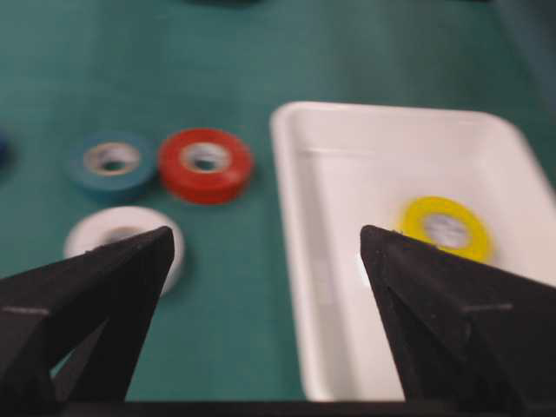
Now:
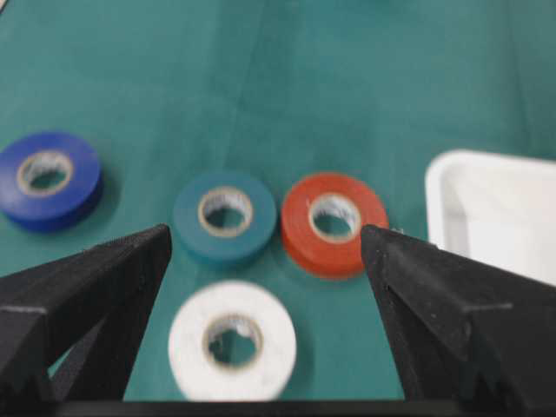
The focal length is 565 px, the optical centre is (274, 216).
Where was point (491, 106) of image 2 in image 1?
[328, 79]
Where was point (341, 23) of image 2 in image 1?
[203, 25]
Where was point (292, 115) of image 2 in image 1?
[166, 91]
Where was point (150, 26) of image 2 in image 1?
[37, 31]
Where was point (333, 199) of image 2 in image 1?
[205, 146]
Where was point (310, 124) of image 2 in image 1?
[182, 97]
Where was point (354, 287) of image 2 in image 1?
[227, 209]
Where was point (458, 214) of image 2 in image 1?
[304, 152]
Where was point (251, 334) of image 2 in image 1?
hidden
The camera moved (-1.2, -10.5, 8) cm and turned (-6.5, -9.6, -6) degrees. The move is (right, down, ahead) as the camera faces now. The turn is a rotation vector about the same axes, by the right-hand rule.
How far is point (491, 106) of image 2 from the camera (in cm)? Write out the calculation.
Same point in image 1: (328, 79)
Lens distortion: small
Without the rotation = (328, 79) rotated by (6.5, 9.6, 6) degrees = (448, 15)
Parallax in y = 15 - 106 = -91 px
Pixels from centre = 15 - 216 = -201 px
Depth = (focal length * move down - pixels from centre * move ahead) / parallax = (565 * (-10.5) - (-201) * 8) / (-91) = (-5932.5 - (-1608)) / (-91) = -4324.5 / (-91) = 47.5 cm
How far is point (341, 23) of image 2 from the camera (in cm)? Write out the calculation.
Same point in image 1: (203, 25)
Lens distortion: small
Without the rotation = (203, 25) rotated by (6.5, 9.6, 6) degrees = (322, -50)
Parallax in y = -50 - 23 = -73 px
Pixels from centre = -50 - 216 = -266 px
Depth = (focal length * move down - pixels from centre * move ahead) / parallax = (565 * (-10.5) - (-266) * 8) / (-73) = (-5932.5 - (-2128)) / (-73) = -3804.5 / (-73) = 52.1 cm
